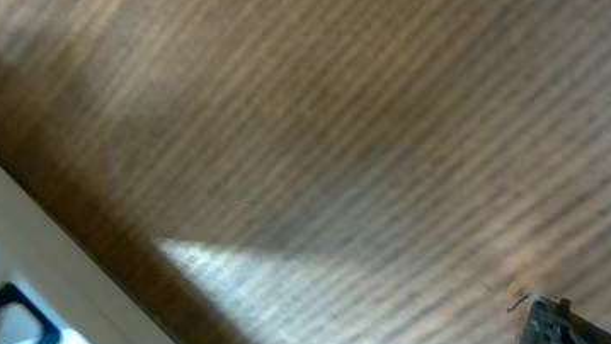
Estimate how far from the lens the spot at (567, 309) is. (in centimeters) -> 9.7 cm
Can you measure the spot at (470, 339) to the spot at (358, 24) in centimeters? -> 6.2 cm
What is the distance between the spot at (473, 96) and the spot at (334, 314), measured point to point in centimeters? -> 4.9 cm
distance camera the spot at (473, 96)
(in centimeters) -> 9.5 cm
